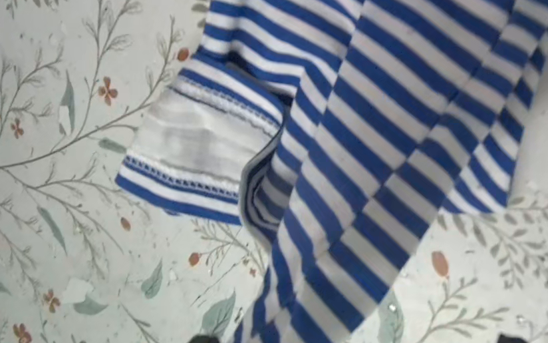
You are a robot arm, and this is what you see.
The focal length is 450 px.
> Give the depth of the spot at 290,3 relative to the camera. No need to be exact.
around 16 cm
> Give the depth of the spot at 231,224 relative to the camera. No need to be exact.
around 23 cm
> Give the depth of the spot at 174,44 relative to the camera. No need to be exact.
around 23 cm
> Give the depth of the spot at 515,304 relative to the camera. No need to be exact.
around 16 cm
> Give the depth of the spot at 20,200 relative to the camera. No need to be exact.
around 33 cm
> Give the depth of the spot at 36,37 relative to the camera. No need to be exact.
around 29 cm
